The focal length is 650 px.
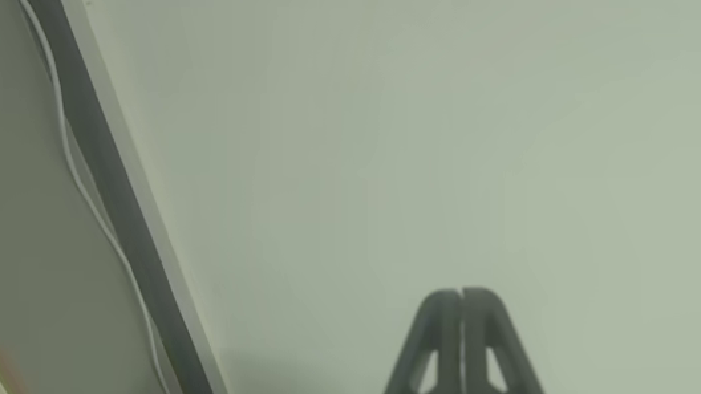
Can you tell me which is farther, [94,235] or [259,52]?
[94,235]

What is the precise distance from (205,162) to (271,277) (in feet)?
0.57

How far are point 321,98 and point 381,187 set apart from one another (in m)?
0.12

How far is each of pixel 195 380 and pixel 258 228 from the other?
0.29 meters

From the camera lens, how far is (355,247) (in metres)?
0.84

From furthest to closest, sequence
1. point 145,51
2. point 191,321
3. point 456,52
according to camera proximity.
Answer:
1. point 191,321
2. point 145,51
3. point 456,52

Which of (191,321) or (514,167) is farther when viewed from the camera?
(191,321)

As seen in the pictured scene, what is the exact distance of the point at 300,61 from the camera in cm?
74.9

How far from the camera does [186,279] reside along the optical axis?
922 millimetres

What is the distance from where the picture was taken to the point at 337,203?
0.82 m

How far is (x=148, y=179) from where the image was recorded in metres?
0.86

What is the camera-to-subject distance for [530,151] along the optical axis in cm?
72.4

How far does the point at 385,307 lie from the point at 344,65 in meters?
0.32

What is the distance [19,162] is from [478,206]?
1.640ft

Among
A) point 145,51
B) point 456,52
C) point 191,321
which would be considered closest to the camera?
point 456,52

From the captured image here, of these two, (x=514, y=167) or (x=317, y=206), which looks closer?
(x=514, y=167)

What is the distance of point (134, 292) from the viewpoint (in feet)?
3.02

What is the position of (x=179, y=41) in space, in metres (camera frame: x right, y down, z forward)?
(-0.181, -0.169, 0.773)

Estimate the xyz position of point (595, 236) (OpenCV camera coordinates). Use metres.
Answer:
(0.295, 0.046, 0.747)

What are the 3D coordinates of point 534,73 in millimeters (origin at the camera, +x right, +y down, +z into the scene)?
(197, -134, 688)

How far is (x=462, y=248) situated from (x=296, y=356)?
0.30 meters

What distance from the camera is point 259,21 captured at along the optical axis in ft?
2.43

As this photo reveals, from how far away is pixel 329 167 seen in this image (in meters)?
0.80
